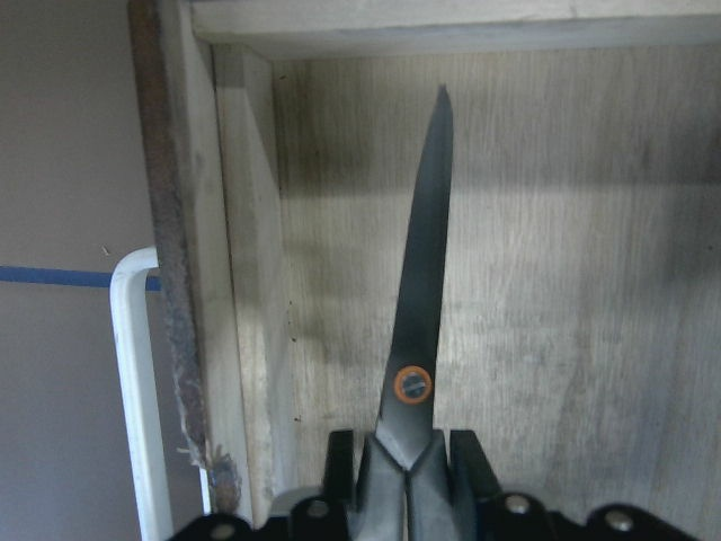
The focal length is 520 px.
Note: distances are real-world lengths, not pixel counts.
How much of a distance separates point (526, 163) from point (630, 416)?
0.377ft

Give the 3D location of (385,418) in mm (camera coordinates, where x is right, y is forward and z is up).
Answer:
(7, 147, -41)

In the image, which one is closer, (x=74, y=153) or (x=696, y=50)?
(x=696, y=50)

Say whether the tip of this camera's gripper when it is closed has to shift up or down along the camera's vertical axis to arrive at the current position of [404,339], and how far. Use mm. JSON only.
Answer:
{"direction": "up", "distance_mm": 39}

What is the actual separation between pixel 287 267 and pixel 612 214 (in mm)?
130

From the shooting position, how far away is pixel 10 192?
321 millimetres

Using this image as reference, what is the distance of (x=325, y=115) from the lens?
7.94 inches

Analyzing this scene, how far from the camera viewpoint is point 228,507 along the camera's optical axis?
0.188m

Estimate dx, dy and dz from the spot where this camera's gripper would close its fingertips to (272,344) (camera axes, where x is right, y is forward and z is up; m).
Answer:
(-0.046, 0.038, 0.031)

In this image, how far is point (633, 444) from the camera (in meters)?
0.222

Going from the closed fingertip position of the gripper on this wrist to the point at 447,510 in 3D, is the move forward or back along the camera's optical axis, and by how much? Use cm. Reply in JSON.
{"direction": "back", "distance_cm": 2.1}

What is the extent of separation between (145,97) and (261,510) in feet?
0.504

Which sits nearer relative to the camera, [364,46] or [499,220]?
[364,46]

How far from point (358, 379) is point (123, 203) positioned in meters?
0.197

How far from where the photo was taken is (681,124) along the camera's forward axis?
0.191 metres

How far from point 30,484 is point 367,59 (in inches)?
14.74

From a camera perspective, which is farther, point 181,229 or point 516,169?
point 516,169

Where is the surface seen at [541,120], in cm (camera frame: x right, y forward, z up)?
(6.7, 19.5, 5.7)

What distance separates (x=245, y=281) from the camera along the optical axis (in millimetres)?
184

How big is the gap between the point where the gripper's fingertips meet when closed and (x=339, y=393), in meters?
0.073

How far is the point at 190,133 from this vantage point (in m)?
0.152

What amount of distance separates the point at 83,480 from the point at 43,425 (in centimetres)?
4.9

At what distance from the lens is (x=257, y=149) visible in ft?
0.598

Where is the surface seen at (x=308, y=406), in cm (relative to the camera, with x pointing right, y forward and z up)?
(-2.4, 23.2, -5.9)

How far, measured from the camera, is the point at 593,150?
0.196 metres

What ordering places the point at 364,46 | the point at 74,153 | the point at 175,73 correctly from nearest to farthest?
the point at 175,73
the point at 364,46
the point at 74,153

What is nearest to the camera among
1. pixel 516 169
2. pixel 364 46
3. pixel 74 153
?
pixel 364 46
